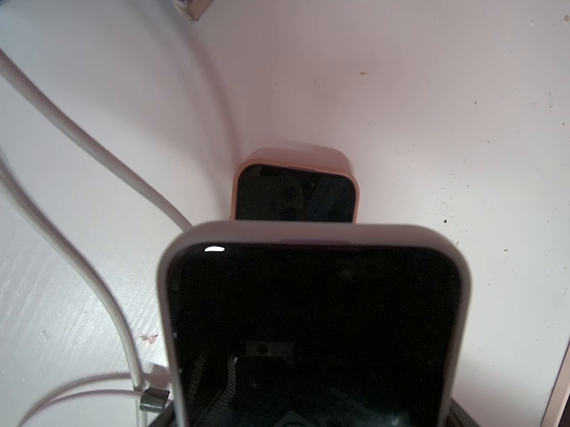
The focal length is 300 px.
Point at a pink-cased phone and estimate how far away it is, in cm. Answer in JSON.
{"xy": [296, 197], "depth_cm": 17.4}
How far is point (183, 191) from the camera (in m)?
0.170
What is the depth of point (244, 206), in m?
0.169
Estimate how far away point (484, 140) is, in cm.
20.6
